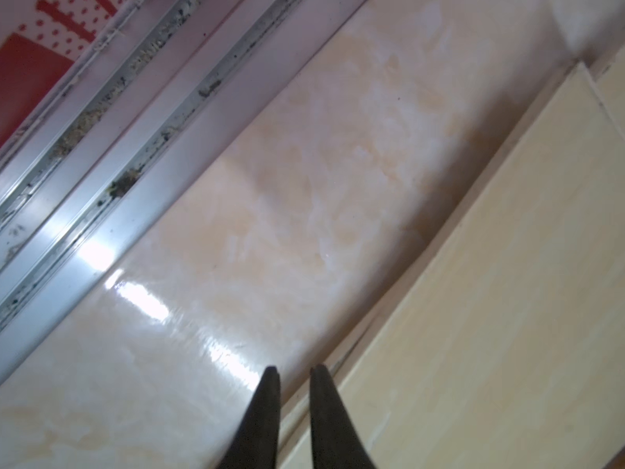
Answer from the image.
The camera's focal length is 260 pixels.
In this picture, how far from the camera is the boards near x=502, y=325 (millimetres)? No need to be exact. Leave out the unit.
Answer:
182
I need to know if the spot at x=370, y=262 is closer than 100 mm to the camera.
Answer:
nope
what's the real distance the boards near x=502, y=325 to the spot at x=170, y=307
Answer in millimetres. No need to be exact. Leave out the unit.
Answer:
206
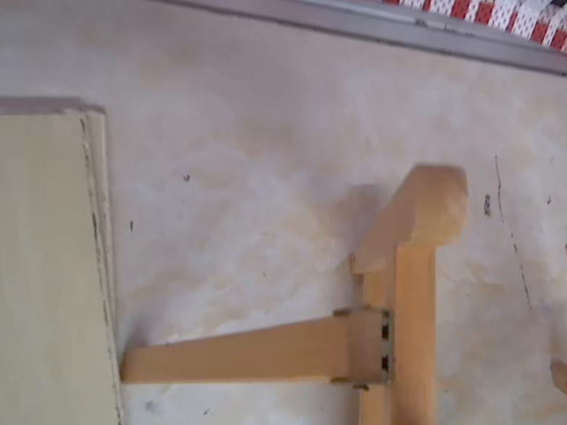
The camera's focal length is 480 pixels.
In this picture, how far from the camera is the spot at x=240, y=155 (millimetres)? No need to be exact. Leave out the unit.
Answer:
390
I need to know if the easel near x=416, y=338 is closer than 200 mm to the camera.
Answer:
yep
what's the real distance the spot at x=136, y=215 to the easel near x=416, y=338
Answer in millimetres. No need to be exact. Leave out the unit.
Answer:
258
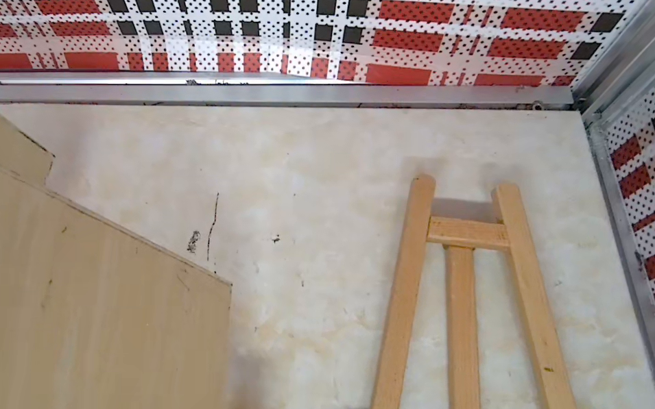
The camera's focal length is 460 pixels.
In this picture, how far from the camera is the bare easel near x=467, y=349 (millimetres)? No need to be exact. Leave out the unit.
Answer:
406
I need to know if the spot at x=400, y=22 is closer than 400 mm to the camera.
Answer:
nope
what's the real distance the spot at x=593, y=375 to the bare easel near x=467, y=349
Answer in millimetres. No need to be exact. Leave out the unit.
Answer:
100
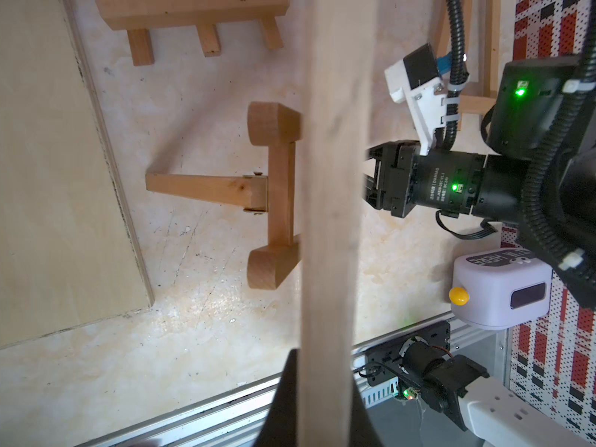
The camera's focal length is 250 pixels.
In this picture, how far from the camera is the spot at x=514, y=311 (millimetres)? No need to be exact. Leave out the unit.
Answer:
416
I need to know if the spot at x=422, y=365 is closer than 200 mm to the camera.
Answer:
nope
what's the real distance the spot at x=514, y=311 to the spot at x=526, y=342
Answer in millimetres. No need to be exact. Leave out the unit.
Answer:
237
